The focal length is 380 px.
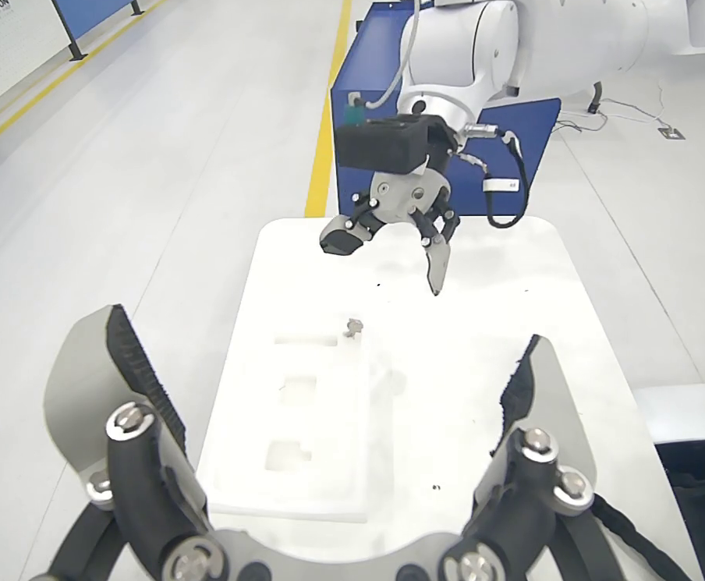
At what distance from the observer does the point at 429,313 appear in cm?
62.6

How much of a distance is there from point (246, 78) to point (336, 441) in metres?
3.118

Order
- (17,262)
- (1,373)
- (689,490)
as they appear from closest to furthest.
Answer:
(689,490)
(1,373)
(17,262)

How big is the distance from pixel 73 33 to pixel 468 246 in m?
4.575

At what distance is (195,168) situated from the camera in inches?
82.21

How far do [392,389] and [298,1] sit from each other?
16.139 ft

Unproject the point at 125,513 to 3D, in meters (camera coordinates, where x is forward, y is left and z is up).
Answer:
(0.064, 0.043, -0.042)

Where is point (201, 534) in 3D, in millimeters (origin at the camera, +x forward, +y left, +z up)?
(66, 29, -47)

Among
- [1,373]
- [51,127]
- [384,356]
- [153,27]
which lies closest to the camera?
[384,356]

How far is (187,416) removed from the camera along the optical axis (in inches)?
44.95

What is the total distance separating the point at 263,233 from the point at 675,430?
917mm

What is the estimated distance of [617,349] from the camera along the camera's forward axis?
129.0 cm

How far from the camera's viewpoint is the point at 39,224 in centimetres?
181.0

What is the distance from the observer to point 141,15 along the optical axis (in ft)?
14.123

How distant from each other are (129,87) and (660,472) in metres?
3.749

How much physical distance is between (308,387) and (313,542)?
0.188m

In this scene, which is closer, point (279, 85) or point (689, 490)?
point (689, 490)

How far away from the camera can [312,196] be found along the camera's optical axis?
1884mm

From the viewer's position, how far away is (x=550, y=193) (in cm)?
187.3

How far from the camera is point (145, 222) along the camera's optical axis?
1787mm

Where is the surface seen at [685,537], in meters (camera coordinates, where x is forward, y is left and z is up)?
(0.392, -0.383, -0.281)

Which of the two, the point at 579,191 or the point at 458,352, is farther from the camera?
the point at 579,191
